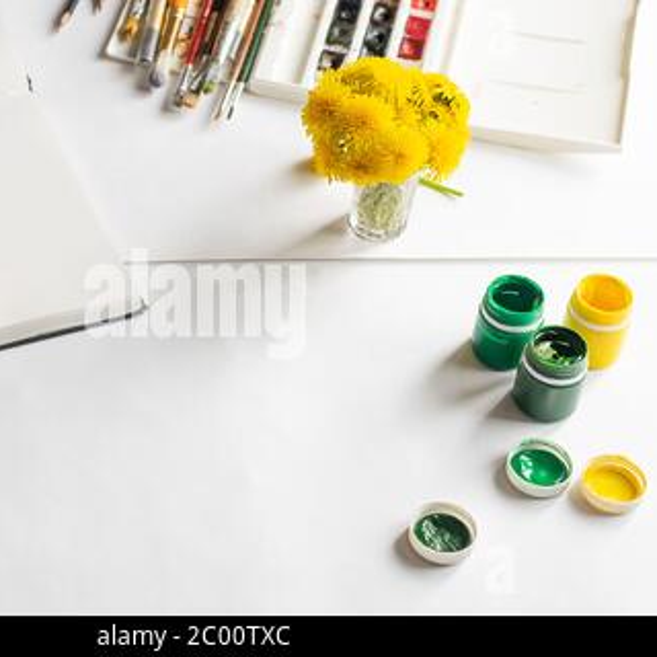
> Where along the depth axis is the green paint jar at pixel (508, 321), counting from the camera? (Unit: cm) Digits only.
98.1
> Can you estimate how far the paint jar at pixel (600, 317) is from the open jar of green paint at pixel (551, 374)? (Unit: cm) Digits only.
4.6
> How far is the clear glass jar vase at pixel (380, 210) from the dandelion bouquet at pixel (387, 136)? (Unit: cm) Digits only.
6.5
> Find the depth of the clear glass jar vase at pixel (380, 210). (Unit: cm) Digits only.
104.4
> Depth to the paint jar at pixel (600, 317), please. (Unit: cm) Digits only.
97.8
> Give me the range from the camera to the dandelion bouquet at pixel (387, 136). (Unit: cm) Digits only.
99.0
> Which is the closer of the two, the open jar of green paint at pixel (551, 374) or the spot at pixel (534, 101)?
open jar of green paint at pixel (551, 374)
